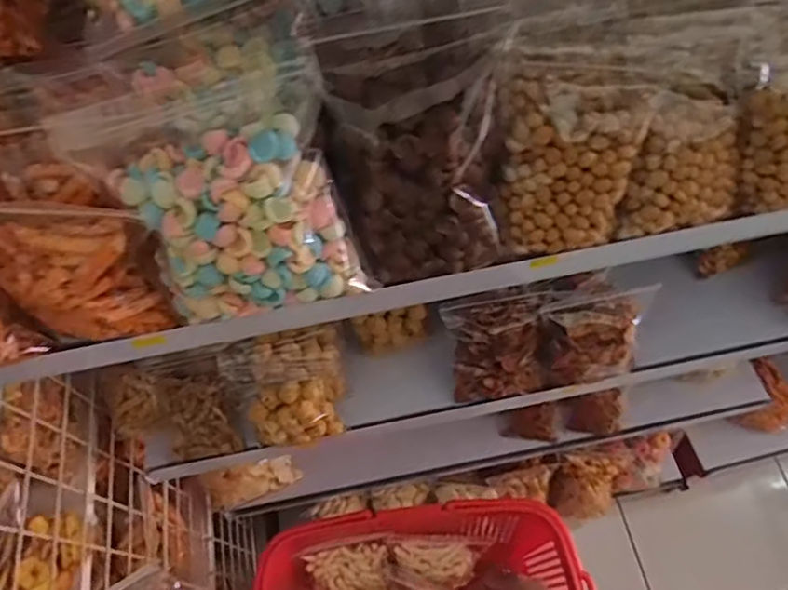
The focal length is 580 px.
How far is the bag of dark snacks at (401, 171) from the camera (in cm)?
36.4
